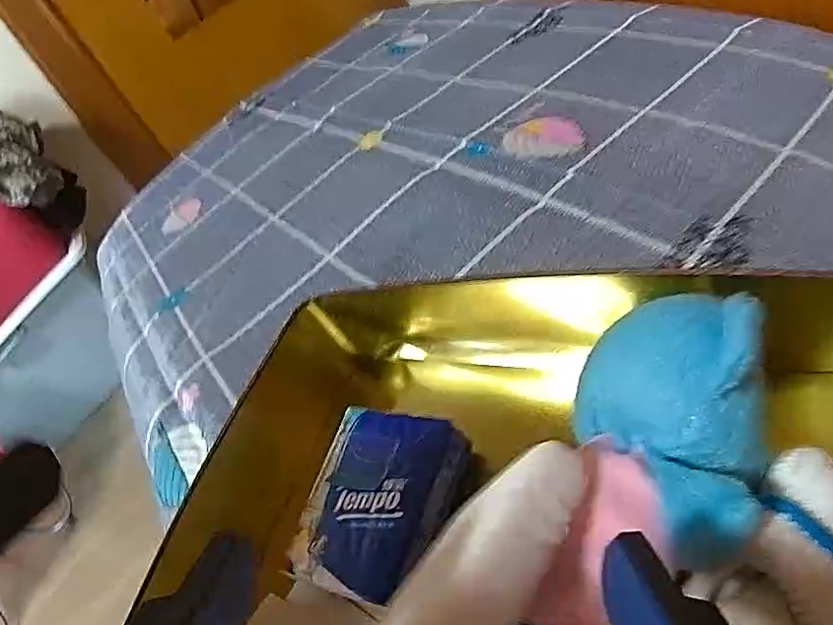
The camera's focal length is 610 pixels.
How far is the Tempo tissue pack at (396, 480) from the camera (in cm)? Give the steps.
Actual size: about 7.3 cm
Edge pixels: (347, 598), (424, 416)
Size in pixels = sqrt((424 - 347)^2 + (598 - 416)^2) = 198 px
Depth = focal length * actual size / size in pixels = 610 * 7.3 / 198 = 22.5 cm
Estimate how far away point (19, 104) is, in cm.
125.8
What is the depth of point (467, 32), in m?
0.56
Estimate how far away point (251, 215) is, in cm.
48.7
